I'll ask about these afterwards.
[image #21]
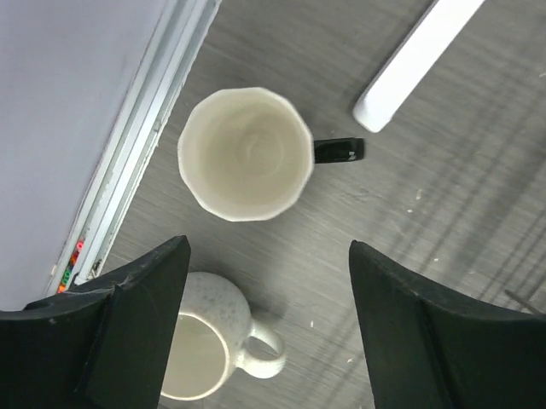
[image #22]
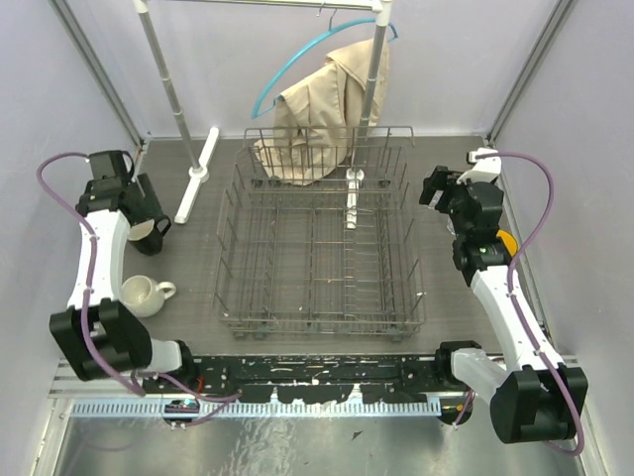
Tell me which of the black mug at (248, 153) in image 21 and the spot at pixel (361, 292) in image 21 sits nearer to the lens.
The spot at pixel (361, 292) in image 21.
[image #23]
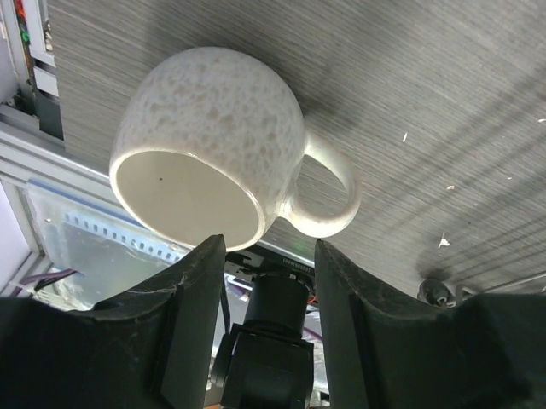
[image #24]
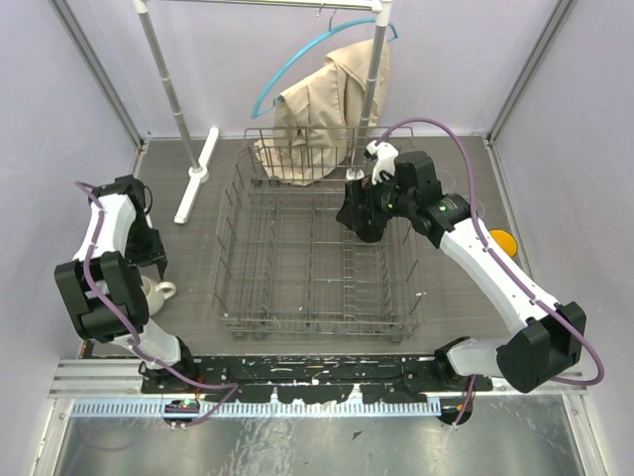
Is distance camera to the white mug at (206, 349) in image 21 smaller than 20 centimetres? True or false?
False.
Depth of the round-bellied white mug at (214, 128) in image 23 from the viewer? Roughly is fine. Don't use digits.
Thirteen centimetres.
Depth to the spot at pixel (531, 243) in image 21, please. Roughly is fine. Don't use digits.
Thirty-one centimetres.
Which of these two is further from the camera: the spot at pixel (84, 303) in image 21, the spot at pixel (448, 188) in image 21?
The spot at pixel (448, 188) in image 21.
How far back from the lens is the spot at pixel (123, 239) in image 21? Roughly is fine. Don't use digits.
Thirty-four centimetres.
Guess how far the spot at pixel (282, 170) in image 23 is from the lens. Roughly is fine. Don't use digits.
Fifteen centimetres.
